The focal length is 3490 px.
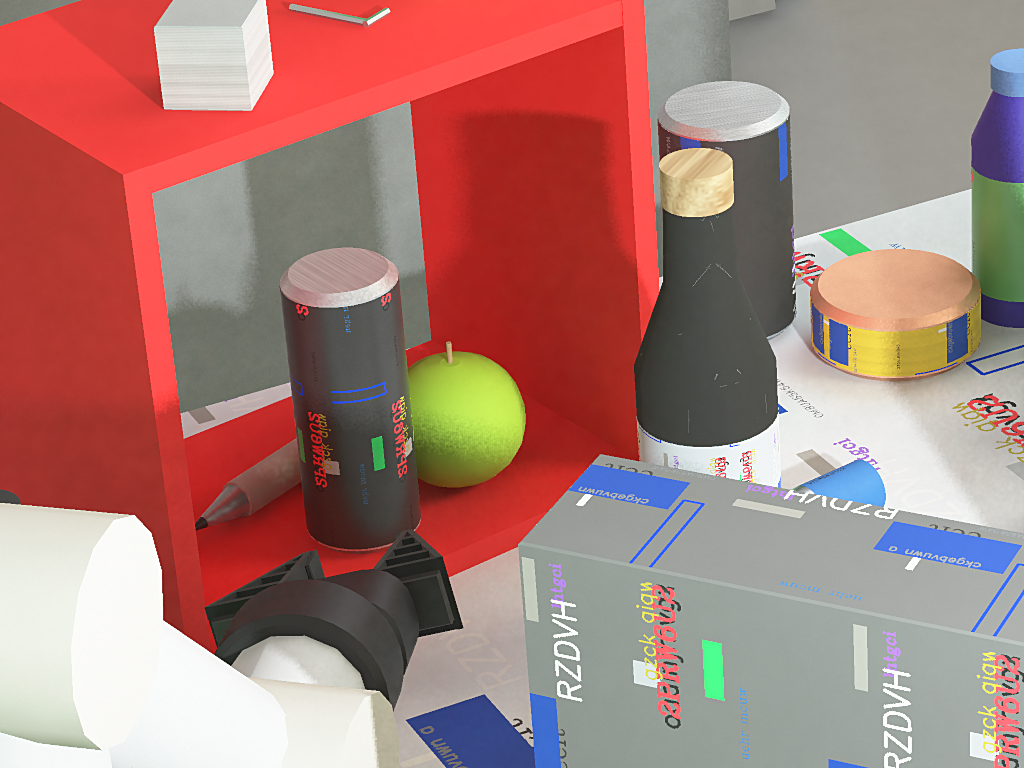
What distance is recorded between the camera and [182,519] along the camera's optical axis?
1.49m

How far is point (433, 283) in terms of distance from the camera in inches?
68.97

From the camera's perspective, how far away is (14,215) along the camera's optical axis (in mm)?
1506

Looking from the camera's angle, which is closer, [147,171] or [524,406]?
[147,171]

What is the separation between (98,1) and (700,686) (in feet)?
2.00

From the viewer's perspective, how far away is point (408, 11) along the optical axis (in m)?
1.54

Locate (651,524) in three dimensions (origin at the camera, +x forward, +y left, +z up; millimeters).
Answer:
(1092, -44, -44)

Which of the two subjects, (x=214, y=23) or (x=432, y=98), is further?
(x=432, y=98)

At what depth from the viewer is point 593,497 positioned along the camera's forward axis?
1109 millimetres

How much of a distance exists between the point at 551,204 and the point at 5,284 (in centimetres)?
26.4

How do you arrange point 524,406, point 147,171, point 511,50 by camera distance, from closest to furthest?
1. point 147,171
2. point 511,50
3. point 524,406

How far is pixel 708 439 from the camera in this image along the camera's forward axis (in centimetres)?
144.7

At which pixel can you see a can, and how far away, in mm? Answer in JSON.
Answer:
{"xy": [895, 314], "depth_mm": 1713}

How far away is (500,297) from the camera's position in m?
1.70

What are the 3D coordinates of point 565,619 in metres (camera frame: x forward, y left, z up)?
(1.094, -0.017, -0.074)

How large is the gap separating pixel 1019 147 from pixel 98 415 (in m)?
0.50

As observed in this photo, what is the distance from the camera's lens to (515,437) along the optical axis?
5.316 ft

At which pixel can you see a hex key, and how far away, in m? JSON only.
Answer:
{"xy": [340, 16], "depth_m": 1.530}

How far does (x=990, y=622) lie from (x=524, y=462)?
0.64m
